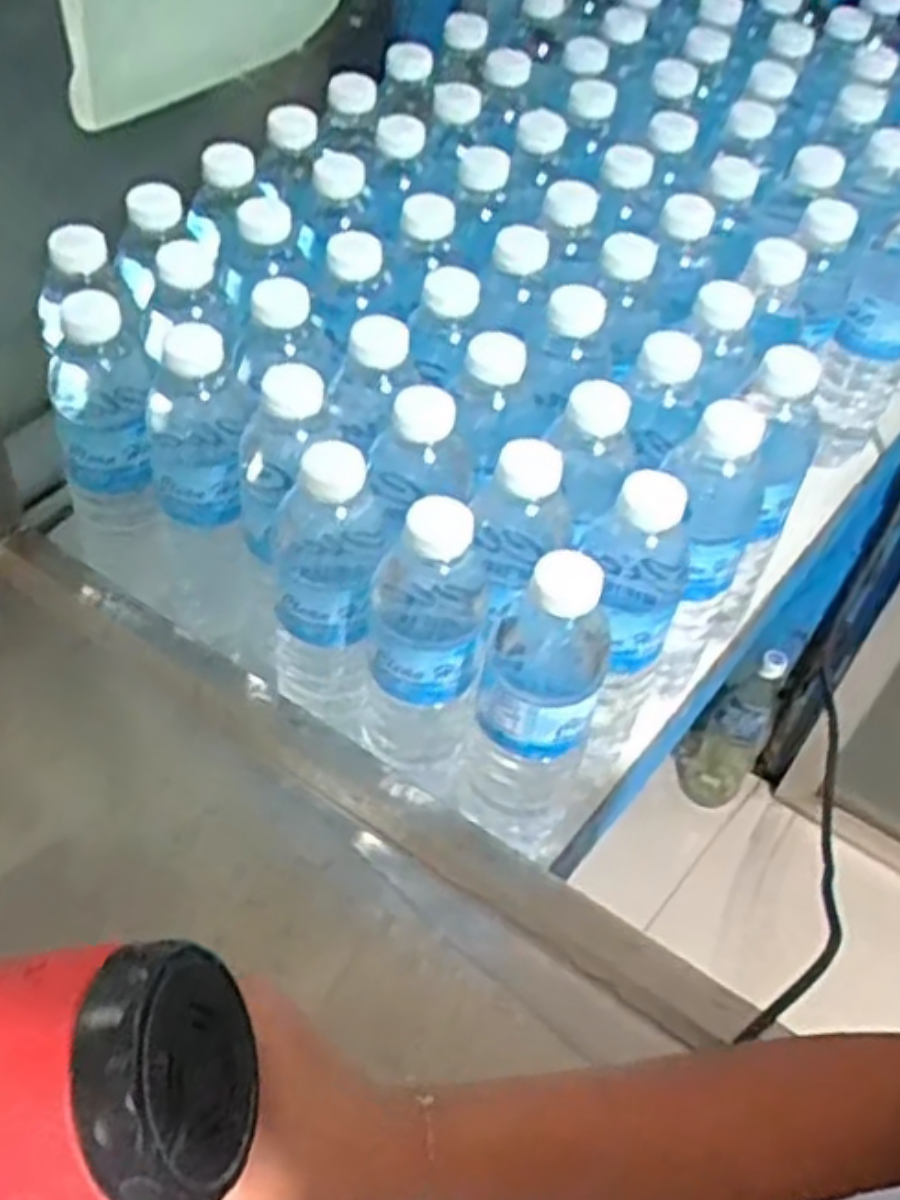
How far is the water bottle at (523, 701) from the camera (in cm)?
58.7
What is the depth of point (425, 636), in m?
0.548
